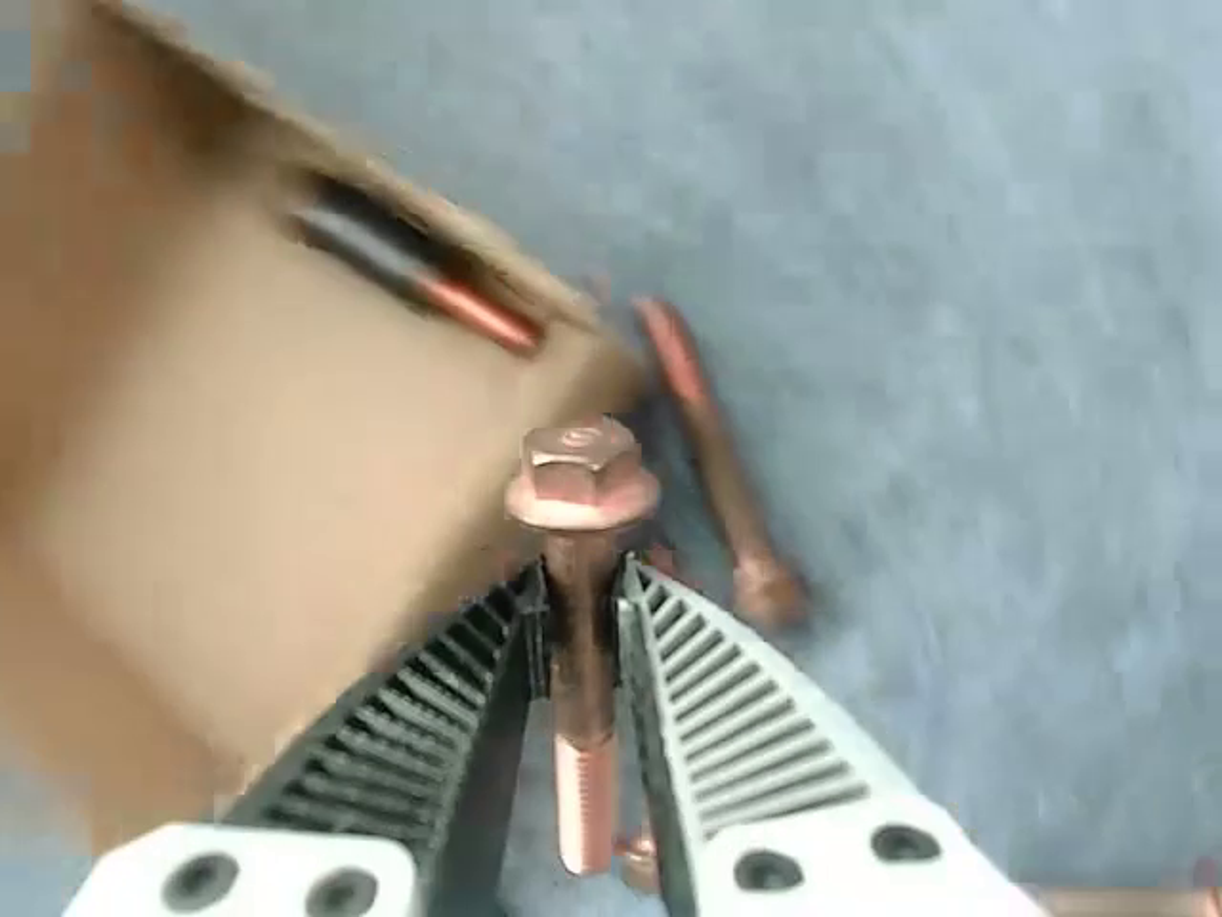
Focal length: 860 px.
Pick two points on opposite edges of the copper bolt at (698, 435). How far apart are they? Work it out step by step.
True size ≈ 8.4 cm
Edge pixels: (638, 301), (783, 623)
Size in pixels = √((783 - 638)² + (623 - 301)²) = 353 px
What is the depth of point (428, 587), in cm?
16.6
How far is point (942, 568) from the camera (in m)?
0.188
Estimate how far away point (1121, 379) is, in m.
0.180
